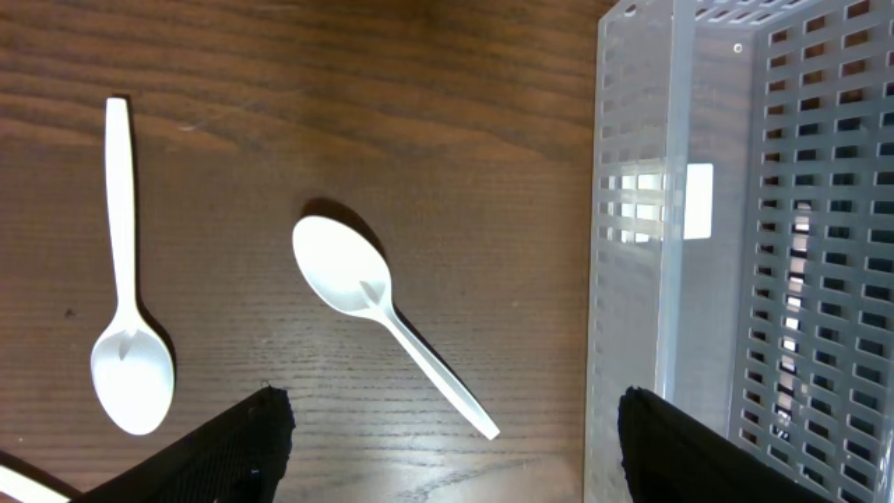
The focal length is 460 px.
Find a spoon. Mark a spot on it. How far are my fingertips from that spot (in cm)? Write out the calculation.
Where the fingertips would meet: pixel (446, 413), depth ≈ 9.5 cm
Spoon: pixel (342, 266), depth ≈ 23.7 cm
Ahead = object depth - fingertip depth = 23.7 - 9.5 = 14.2 cm
Right of the fingertips ≈ -5.5 cm
Down from the fingertips ≈ -2.7 cm
Distance = sqrt(ahead^2 + right^2 + down^2) = sqrt(14.2^2 + (-5.5)^2 + (-2.7)^2) = 15.5 cm
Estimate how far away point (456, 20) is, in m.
0.239
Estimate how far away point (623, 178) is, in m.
0.231
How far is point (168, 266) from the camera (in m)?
0.230
